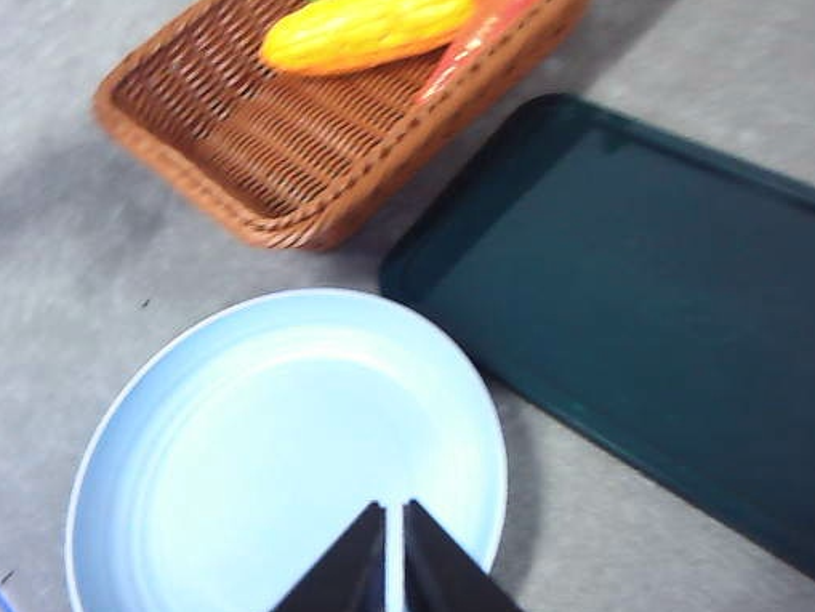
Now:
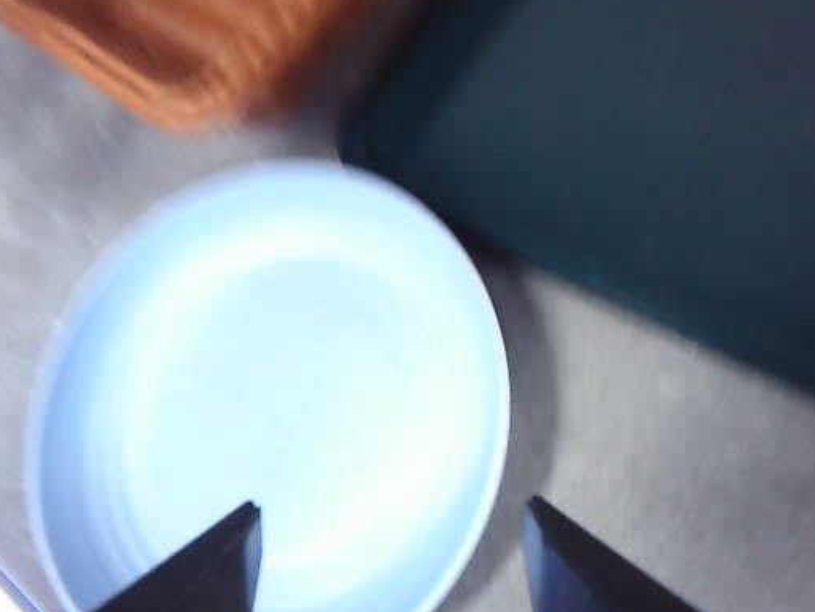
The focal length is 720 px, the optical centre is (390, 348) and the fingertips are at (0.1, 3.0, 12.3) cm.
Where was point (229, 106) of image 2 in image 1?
[308, 237]
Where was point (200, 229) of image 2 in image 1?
[257, 330]
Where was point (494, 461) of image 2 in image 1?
[486, 550]
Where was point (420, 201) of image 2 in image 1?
[441, 332]
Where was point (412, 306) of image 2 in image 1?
[426, 414]
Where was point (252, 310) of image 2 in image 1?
[290, 400]
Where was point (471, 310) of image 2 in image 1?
[478, 421]
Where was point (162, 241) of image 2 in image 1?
[223, 334]
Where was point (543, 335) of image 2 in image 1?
[531, 456]
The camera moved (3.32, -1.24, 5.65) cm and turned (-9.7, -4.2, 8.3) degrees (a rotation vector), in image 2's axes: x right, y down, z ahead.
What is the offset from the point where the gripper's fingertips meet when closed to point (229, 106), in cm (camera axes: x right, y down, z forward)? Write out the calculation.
Match in image 1: (308, 237)
Lens distortion: small
Without the rotation = (308, 237) rotated by (9.7, 4.2, -8.3) degrees = (334, 119)
Shift in x = 334 - 229 = 105 px
Pixels from centre = 334 - 390 = -56 px
Depth = (focal length · move right - pixels from centre · move ahead) / shift = (720 · 3.32 - (-56) · 5.65) / 105 = (2390.4 - (-316.4)) / 105 = 2706.8 / 105 = 25.8 cm
Right of the camera = (x - centre x) · depth / focal length = (229 - 390) · 25.8 / 720 = -5.8 cm
Down from the camera = (y - centre y) · depth / focal length = (106 - 348) · 25.8 / 720 = -8.7 cm
Offset = (right, down, depth) - fingertips = (-5.8, -8.7, 25.8) - (0.1, 3.0, 12.3) = (-5.9, -11.7, 13.5) cm
Between the fingers? no
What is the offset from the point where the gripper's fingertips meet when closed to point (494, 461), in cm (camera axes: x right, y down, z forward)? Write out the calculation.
Match in image 1: (486, 550)
Lens distortion: small
Without the rotation = (486, 550) rotated by (9.7, 4.2, -8.3) degrees = (556, 406)
Shift in x = 556 - 494 = 62 px
Pixels from centre = 556 - 390 = 166 px
Depth = (focal length · move right - pixels from centre · move ahead) / shift = (720 · 3.32 - 166 · 5.65) / 62 = (2390.4 - 937.9) / 62 = 1452.5 / 62 = 23.4 cm
Right of the camera = (x - centre x) · depth / focal length = (494 - 390) · 23.4 / 720 = 3.4 cm
Down from the camera = (y - centre y) · depth / focal length = (461 - 348) · 23.4 / 720 = 3.7 cm
Offset = (right, down, depth) - fingertips = (3.4, 3.7, 23.4) - (0.1, 3.0, 12.3) = (3.3, 0.7, 11.1) cm
Between the fingers? no
